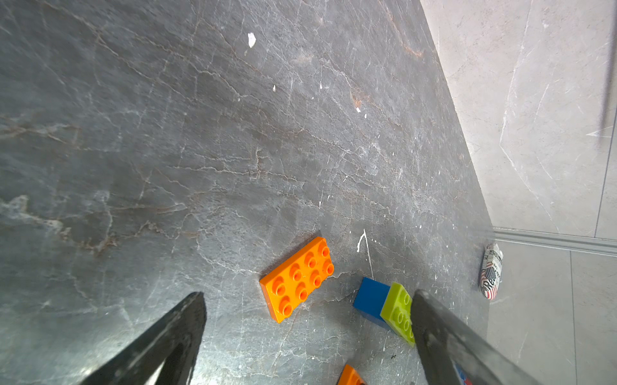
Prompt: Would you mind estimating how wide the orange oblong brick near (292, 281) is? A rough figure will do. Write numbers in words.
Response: Three centimetres

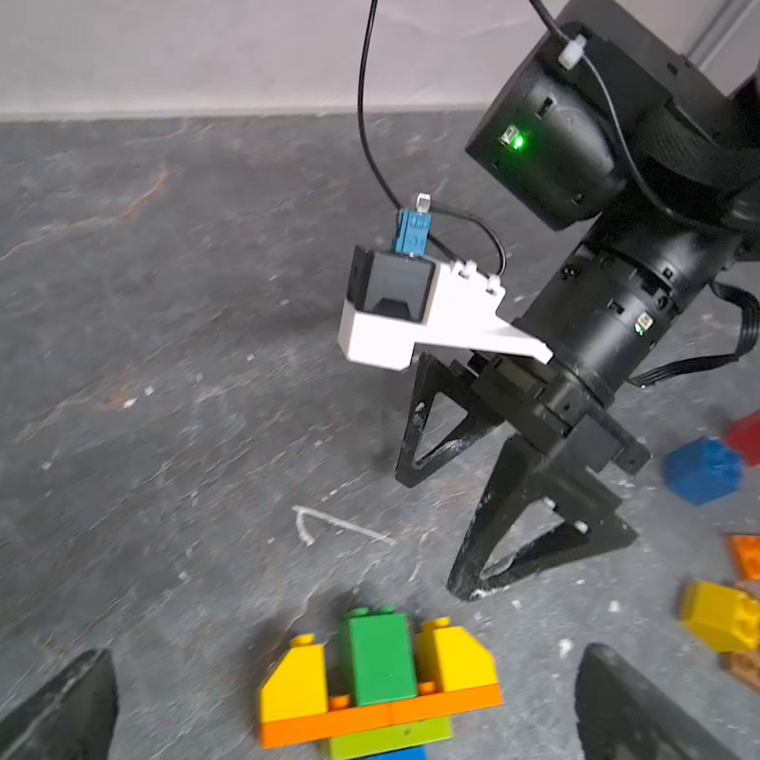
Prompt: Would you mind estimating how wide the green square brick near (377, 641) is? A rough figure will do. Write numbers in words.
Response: Four centimetres

